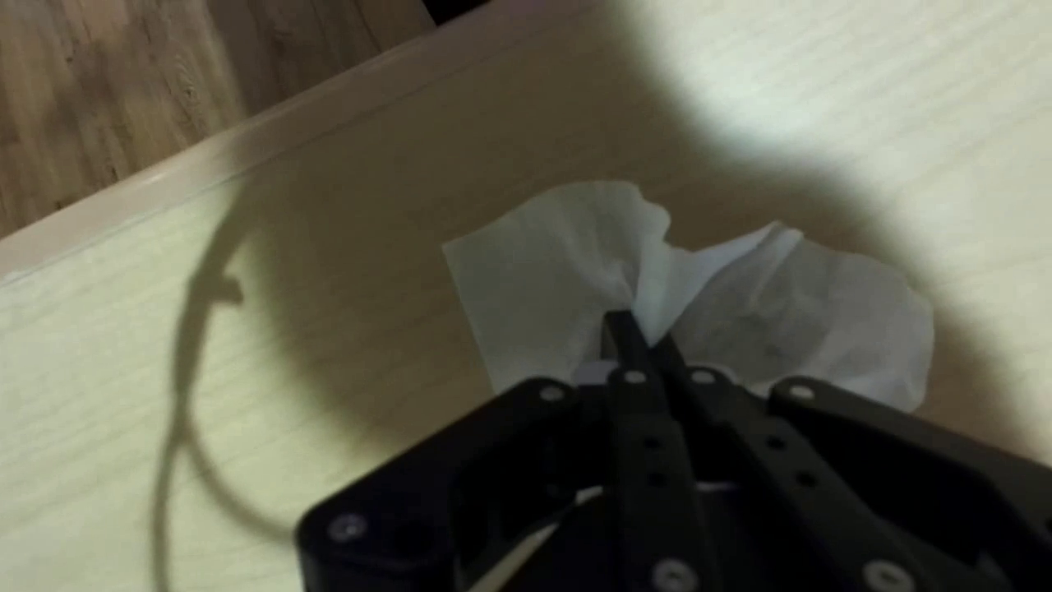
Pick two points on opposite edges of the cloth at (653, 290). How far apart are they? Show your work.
True size ~ 13.4 cm
Edge pixels: (454, 282), (929, 303)
Size in pixels = sqrt((929 - 454)**2 + (303 - 282)**2) = 475 px
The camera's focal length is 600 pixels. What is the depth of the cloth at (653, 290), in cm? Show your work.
Distance from the camera = focal length * true size / size in pixels = 600 * 13.4 / 475 = 16.9 cm
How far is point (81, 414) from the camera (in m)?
0.206
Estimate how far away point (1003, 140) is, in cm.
16.6
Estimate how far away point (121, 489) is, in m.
0.200
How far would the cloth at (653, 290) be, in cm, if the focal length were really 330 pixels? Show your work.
Distance from the camera = focal length * true size / size in pixels = 330 * 13.4 / 475 = 9.3 cm
